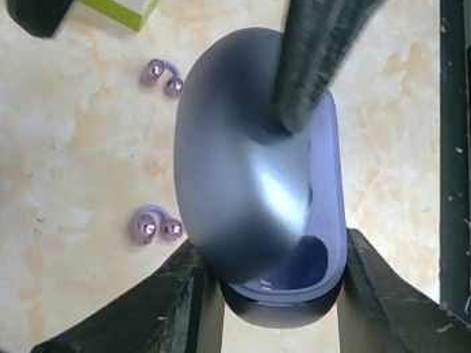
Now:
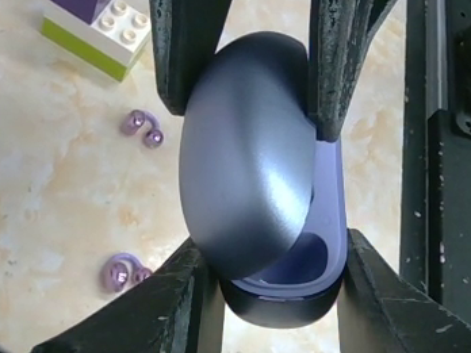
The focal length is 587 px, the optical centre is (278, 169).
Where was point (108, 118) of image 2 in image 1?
[128, 69]
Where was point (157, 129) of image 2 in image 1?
[178, 77]
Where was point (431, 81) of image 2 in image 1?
[469, 8]
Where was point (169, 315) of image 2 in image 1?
on the gripper
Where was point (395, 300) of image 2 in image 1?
on the gripper
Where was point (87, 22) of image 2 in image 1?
out of view
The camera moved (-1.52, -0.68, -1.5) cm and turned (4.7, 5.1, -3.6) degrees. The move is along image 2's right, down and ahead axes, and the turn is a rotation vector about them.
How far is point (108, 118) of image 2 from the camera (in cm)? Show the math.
Same point in image 1: (128, 69)
Lens distortion: small
Without the rotation = (128, 69) rotated by (-4.7, -5.1, 3.6) degrees = (78, 105)
Disparity in x = 78 − 108 = -30 px
Pixels from centre = 78 − 278 = -200 px
Depth = (focal length × move right − pixels from centre × move ahead) ÷ disparity = (587 × (-1.52) − (-200) × (-1.5)) ÷ (-30) = (-892.24 − 300) ÷ (-30) = -1192.24 ÷ (-30) = 39.7 cm
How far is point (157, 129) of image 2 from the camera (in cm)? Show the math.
Same point in image 1: (178, 77)
Lens distortion: small
Without the rotation = (178, 77) rotated by (-4.7, -5.1, 3.6) degrees = (129, 117)
Disparity in x = 129 − 157 = -28 px
Pixels from centre = 129 − 278 = -149 px
Depth = (focal length × move right − pixels from centre × move ahead) ÷ disparity = (587 × (-1.52) − (-149) × (-1.5)) ÷ (-28) = (-892.24 − 223.5) ÷ (-28) = -1115.74 ÷ (-28) = 39.8 cm
